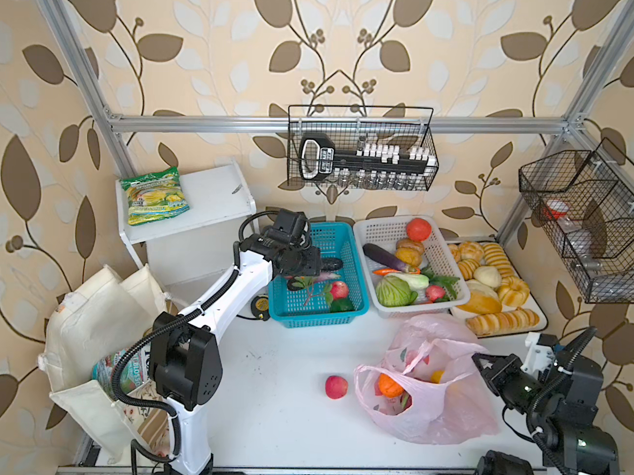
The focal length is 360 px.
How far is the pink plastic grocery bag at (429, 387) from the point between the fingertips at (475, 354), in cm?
12.7
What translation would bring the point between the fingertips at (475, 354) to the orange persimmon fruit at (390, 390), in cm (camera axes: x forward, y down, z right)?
10.4, 10.7, -15.1
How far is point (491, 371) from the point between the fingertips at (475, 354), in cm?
10.6
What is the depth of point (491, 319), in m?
0.99
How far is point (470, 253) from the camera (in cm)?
113.6
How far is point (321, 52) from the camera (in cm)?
82.1
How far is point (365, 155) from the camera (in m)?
0.83
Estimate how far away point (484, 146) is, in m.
0.99
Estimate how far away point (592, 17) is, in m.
0.77
